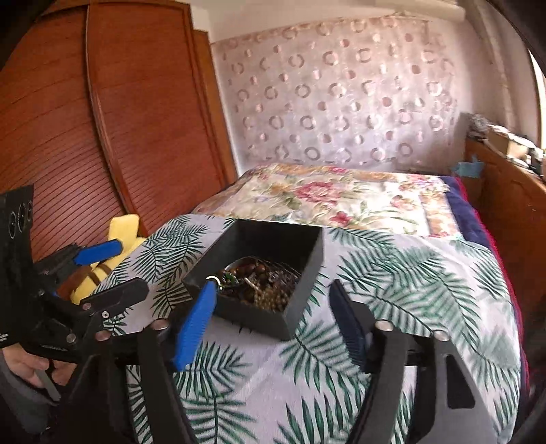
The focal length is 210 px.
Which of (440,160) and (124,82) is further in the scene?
(440,160)

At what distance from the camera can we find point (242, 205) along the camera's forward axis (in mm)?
1039

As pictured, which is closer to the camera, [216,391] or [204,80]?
[216,391]

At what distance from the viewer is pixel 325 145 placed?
6.176 ft

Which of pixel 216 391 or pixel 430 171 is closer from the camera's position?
pixel 216 391

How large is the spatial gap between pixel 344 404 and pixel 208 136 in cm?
140.6

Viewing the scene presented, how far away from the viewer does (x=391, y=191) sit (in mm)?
978

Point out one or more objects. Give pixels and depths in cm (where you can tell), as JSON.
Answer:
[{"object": "box", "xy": [307, 273], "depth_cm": 20.6}, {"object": "wooden wardrobe", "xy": [102, 136]}]

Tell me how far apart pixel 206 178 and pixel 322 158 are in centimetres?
122.8

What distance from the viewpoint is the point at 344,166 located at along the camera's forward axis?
75.94 inches

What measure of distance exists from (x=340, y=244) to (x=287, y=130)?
1.936m

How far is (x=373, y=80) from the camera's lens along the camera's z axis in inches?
52.17

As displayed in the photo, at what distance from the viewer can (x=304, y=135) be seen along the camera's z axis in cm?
190.9

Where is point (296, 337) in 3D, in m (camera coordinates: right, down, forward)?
(0.025, 0.110, 0.196)

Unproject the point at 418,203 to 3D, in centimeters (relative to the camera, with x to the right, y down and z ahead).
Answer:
(71.1, -13.0, 84.0)

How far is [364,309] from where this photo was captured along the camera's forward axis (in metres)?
0.082

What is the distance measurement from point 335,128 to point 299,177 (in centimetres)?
87.2

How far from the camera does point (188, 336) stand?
7.4 centimetres
